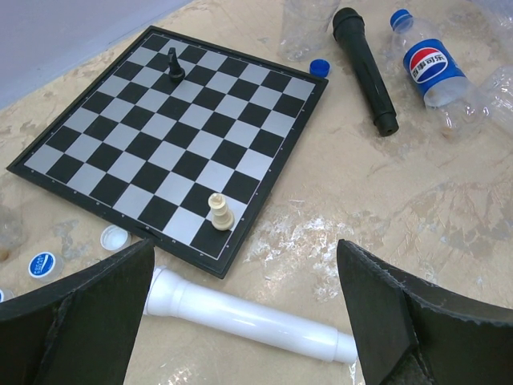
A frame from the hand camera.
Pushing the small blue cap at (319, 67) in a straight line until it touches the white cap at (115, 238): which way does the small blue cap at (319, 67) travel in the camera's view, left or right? Left
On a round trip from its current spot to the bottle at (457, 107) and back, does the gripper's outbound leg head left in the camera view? No
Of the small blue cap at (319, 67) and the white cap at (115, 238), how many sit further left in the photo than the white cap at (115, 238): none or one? None
